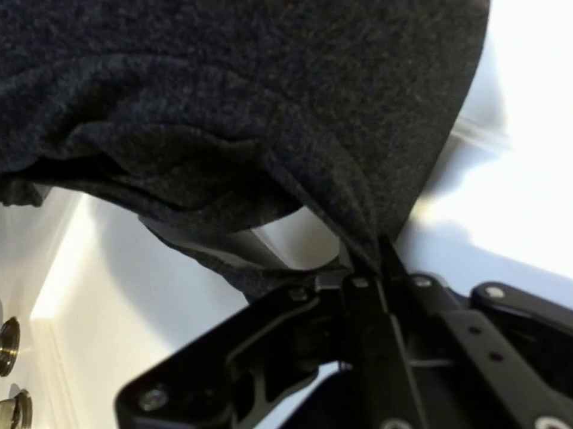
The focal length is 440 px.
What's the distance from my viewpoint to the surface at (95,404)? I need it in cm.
Depth: 40.5cm.

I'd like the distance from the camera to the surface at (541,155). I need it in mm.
Approximately 192mm.

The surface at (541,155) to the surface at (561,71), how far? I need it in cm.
That's roughly 3.9cm.

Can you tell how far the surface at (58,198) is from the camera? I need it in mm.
It's roughly 539mm from the lens.

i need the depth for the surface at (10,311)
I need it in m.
0.575m from the camera.

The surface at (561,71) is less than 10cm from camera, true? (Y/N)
N.

